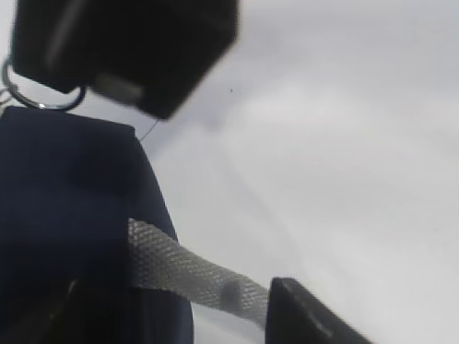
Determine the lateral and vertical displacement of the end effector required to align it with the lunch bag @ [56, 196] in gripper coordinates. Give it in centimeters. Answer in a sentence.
Aligning the claw with the lunch bag @ [56, 196] in gripper coordinates takes 3.6 cm left and 2.6 cm up.
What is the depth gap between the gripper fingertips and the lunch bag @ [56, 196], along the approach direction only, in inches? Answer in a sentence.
The forward offset of the lunch bag @ [56, 196] from the gripper's fingertips along the gripper's pointing direction is 1.0 in.
